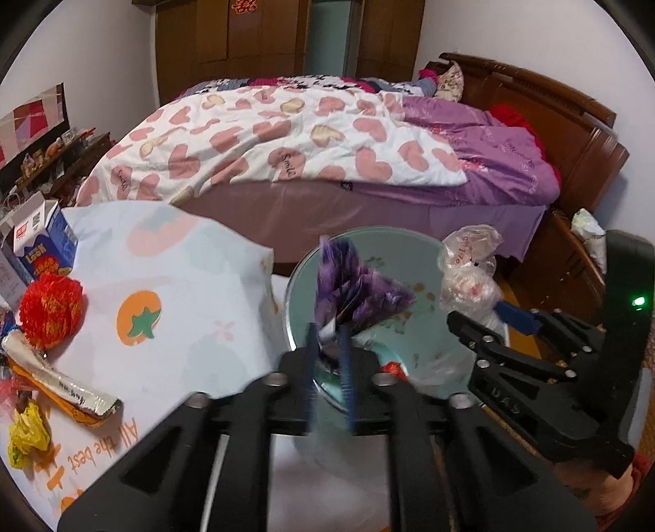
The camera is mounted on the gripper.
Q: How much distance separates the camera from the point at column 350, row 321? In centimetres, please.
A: 12.9
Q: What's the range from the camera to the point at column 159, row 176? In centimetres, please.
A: 59.0
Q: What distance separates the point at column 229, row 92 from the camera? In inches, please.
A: 33.6
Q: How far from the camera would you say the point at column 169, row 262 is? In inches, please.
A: 8.0
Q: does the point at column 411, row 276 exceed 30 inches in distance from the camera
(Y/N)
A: N.
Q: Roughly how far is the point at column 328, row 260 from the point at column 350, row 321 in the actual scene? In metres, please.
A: 0.033
